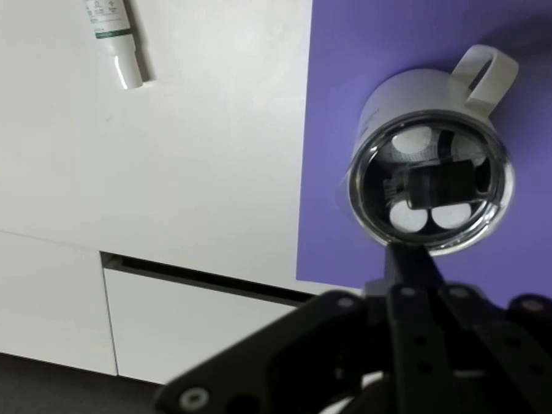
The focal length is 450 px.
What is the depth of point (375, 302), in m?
0.132
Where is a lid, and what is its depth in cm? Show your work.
Pixel: (377, 178)
Opposite edges: (351, 165), (511, 196)
Size in pixels = sqrt((511 - 351)**2 + (196 - 165)**2) = 163 px
Physical size ~ 8.4 cm
Depth = focal length * physical size / size in pixels = 450 * 8.4 / 163 = 23.2 cm
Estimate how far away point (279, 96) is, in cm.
31.9
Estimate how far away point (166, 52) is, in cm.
31.4
